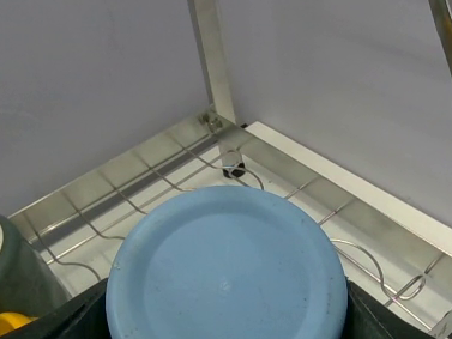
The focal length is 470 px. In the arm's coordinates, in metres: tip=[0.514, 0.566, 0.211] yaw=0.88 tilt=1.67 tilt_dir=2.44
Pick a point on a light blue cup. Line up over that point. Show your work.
Light blue cup: at (228, 283)
Spot straight below the gripper: (227, 291)
Error right in the image ≈ 0.006 m
Error up in the image ≈ -0.018 m
Image right, in the arm's axes = (cos(yaw), sin(yaw)) = (cos(0.88), sin(0.88)) = (0.637, 0.771)
Image up, in the arm's axes = (-sin(yaw), cos(yaw)) = (-0.771, 0.637)
Move = error right * image right + error up * image up = 0.006 * (0.637, 0.771) + (-0.018) * (-0.771, 0.637) = (0.018, -0.007) m
New position = tip + move = (0.514, 0.566) + (0.018, -0.007) = (0.532, 0.559) m
Length of the move = sqrt(0.018^2 + (-0.007)^2) = 0.019 m
Lined up to begin with (within 0.02 m)? 0.019 < 0.02, so yes
